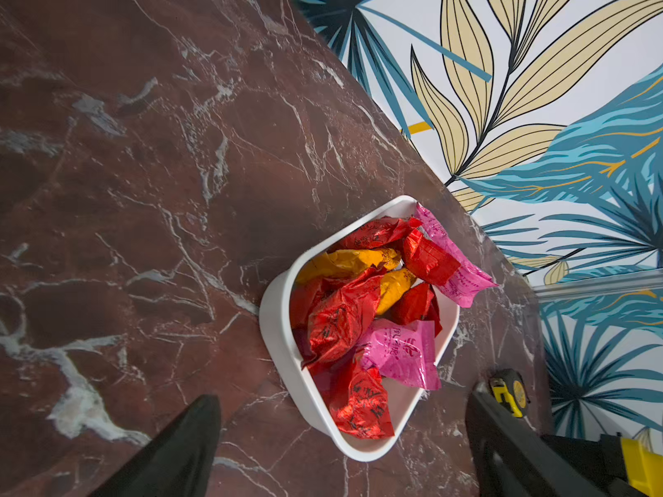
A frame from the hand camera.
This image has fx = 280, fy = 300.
Where in the image can you see a yellow tape measure? (Use can't see it if it's out of view.)
Answer: (509, 392)
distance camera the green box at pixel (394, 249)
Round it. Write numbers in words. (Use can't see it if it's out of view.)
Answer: can't see it
Can you see the box? Yes or no?
Answer: yes
what is distance of the spot at (222, 367) to the camera
Round it. Write numbers in words.
Answer: twenty-two centimetres
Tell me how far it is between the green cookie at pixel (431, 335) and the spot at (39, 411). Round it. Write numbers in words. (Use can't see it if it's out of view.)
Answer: can't see it
